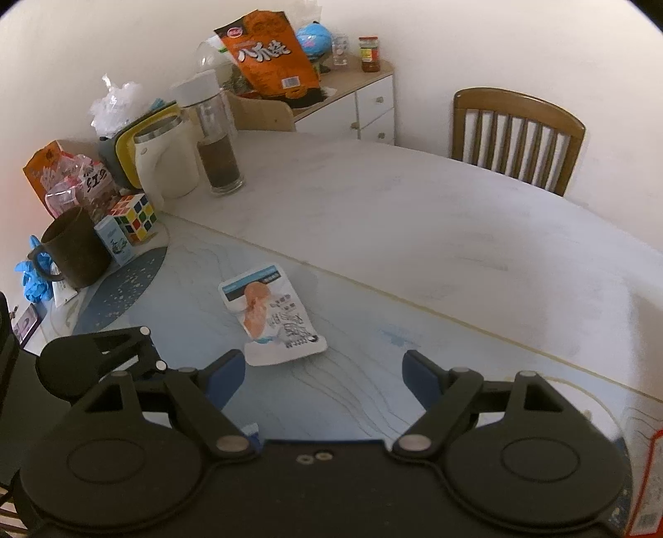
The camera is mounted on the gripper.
camera range to the point at <232, 416> - 23.8 cm
the point at <473, 45> depth value - 68.5 cm
the creased white sausage pouch seen at <272, 315> to the point at <374, 361> straight line - 10.2 cm
the point at <374, 361> depth - 25.9 cm
the point at <172, 157>-the point at <384, 365> closer to camera - the point at <384, 365>
viewer distance to the creased white sausage pouch seen at <272, 315> - 28.3 cm
greater camera distance (the point at <100, 74>, the point at <272, 305>) - the point at <100, 74>
straight-line distance the point at <272, 305> to the point at <473, 45> - 103.1 cm
